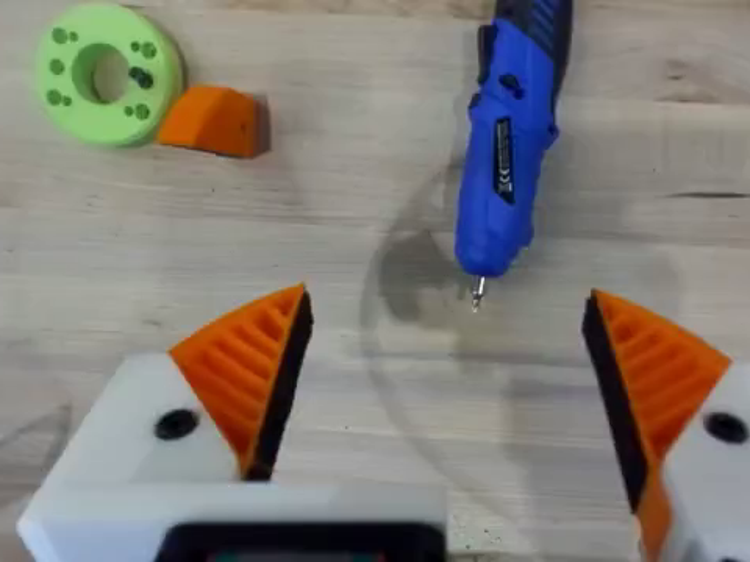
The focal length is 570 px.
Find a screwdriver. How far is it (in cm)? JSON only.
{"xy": [524, 41], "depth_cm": 33.1}
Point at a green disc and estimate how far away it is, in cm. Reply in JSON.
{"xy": [100, 28], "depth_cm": 35.7}
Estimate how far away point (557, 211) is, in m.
0.379
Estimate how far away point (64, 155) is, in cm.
38.8
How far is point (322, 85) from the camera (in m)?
0.375
